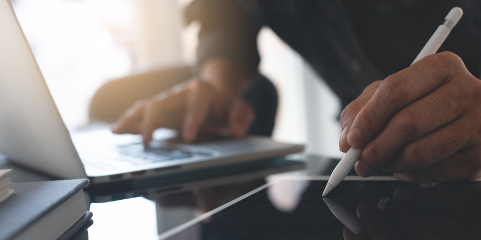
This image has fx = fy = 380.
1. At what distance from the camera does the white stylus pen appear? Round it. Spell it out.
twenty-six centimetres
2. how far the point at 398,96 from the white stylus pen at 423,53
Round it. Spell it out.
five centimetres
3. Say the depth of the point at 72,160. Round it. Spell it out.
twenty-six centimetres
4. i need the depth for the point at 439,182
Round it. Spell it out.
twenty-six centimetres
